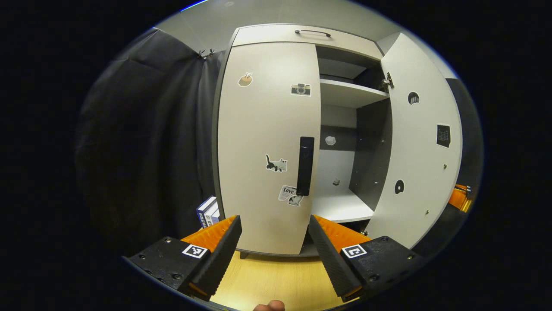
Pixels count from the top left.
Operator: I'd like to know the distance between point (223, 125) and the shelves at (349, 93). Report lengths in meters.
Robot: about 0.368 m
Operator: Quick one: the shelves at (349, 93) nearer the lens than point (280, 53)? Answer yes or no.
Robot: no
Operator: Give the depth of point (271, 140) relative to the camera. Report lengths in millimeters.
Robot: about 321 mm
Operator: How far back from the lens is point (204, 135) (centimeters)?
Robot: about 81.2 cm
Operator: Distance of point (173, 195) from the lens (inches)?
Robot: about 23.6 in
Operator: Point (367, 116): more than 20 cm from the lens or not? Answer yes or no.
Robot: yes
